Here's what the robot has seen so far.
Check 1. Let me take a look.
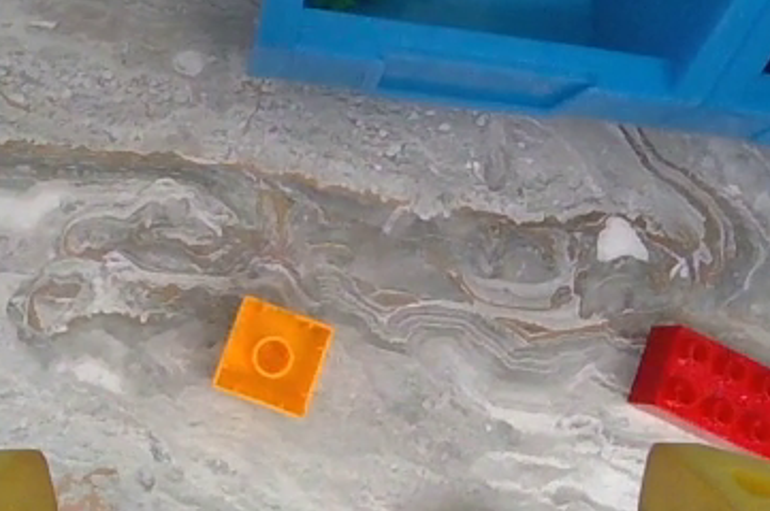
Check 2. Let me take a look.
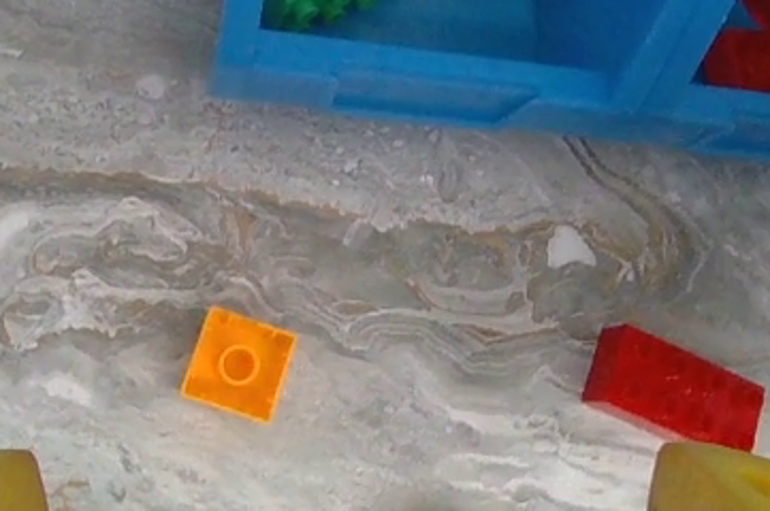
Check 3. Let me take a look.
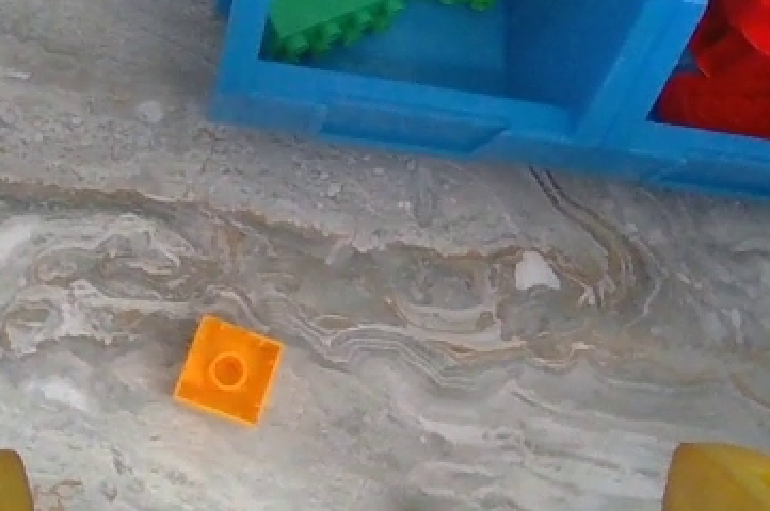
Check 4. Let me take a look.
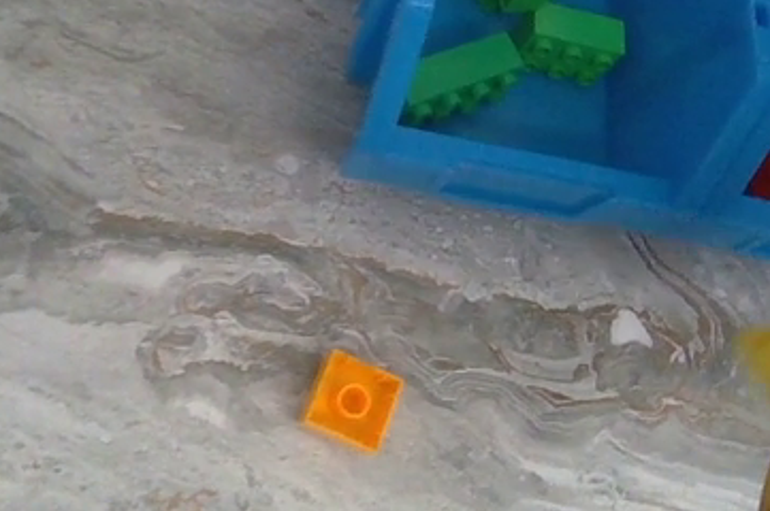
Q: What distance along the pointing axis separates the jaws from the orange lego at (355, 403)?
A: In the gripper's forward direction, the gap from the tips to the orange lego at (355, 403) measures 7.8 inches.
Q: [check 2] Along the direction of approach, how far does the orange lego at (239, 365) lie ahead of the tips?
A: Moving straight along its axis, the tool tip reaches the level of the orange lego at (239, 365) after 6.3 inches.
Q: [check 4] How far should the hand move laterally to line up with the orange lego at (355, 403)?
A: In the left-right direction, the orange lego at (355, 403) is displaced from the claw by 0.2 inches to the right.
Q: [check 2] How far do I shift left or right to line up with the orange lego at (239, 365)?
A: Measured left/right from the fingertips, the orange lego at (239, 365) sits 1.4 inches to the left.
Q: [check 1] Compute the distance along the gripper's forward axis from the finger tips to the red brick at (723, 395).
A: For the fingertips to be even with the red brick at (723, 395), the arm must advance 6.7 inches.
